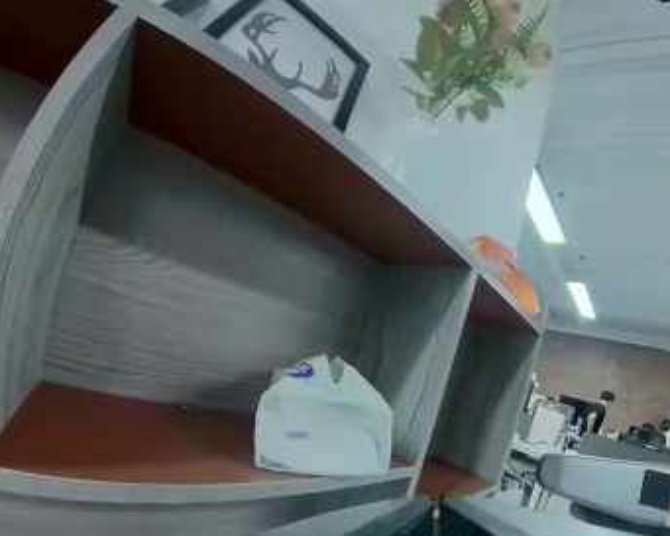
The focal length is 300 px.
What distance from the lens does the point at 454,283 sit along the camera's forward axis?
281 mm

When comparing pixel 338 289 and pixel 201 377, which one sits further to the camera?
pixel 338 289

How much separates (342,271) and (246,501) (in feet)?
0.900

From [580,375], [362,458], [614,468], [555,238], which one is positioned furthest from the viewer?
[580,375]

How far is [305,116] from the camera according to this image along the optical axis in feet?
0.580

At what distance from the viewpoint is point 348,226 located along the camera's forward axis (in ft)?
0.994

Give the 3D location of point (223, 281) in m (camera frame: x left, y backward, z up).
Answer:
(0.102, -0.283, -0.010)

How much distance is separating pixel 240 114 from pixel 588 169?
8.378 feet

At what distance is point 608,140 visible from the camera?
4.757 ft

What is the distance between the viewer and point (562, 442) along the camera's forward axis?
165.4 centimetres

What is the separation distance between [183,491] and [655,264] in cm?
377.9

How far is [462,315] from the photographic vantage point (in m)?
0.265

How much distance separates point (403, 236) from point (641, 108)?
2.101m

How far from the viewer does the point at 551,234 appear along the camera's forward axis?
1974 mm

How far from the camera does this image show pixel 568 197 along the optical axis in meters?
2.089

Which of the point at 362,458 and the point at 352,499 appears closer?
the point at 362,458

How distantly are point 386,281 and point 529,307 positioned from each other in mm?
221

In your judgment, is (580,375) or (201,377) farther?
(580,375)

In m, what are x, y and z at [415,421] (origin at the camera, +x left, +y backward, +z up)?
(-0.071, -0.251, -0.146)

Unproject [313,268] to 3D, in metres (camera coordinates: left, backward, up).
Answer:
(0.023, -0.331, 0.000)

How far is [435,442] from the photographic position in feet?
1.444

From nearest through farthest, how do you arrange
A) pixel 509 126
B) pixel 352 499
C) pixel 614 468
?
pixel 614 468, pixel 352 499, pixel 509 126
